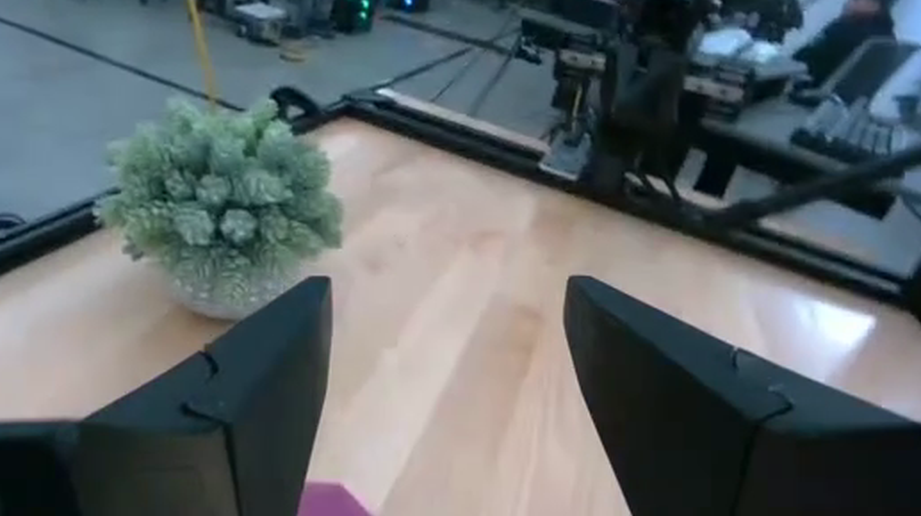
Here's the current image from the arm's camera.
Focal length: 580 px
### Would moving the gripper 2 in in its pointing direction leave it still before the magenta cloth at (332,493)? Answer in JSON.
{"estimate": true}

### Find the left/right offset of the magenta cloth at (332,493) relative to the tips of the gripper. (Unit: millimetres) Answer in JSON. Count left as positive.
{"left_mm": 42}

